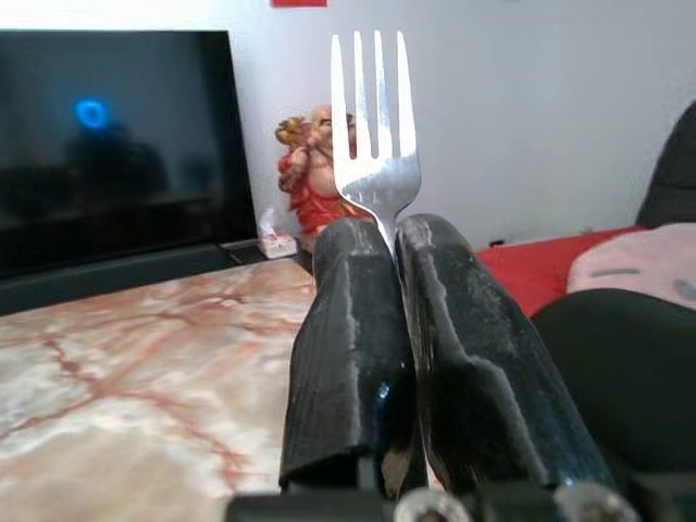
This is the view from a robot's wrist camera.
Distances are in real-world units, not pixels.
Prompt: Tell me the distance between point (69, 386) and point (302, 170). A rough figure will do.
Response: Approximately 93 centimetres

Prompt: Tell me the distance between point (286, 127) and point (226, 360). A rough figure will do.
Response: Approximately 98 centimetres

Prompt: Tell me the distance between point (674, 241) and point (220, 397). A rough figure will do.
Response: Approximately 87 centimetres

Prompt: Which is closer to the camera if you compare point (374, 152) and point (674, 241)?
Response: Point (374, 152)

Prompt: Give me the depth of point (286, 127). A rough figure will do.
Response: Approximately 133 centimetres

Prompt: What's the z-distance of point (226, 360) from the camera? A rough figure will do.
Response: Approximately 49 centimetres

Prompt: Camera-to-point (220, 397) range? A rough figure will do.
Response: Approximately 42 centimetres

